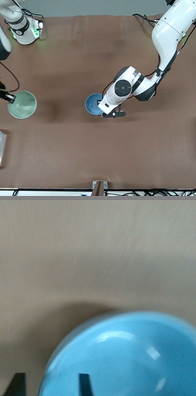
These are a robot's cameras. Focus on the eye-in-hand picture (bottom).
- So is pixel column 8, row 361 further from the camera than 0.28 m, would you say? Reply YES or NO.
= NO
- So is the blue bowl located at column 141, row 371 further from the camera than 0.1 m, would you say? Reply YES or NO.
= YES
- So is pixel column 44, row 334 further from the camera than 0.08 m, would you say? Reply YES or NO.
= YES
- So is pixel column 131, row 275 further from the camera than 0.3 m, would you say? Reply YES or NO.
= NO
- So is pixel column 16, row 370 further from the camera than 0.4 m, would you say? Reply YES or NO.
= NO
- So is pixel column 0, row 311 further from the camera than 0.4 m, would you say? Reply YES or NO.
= NO
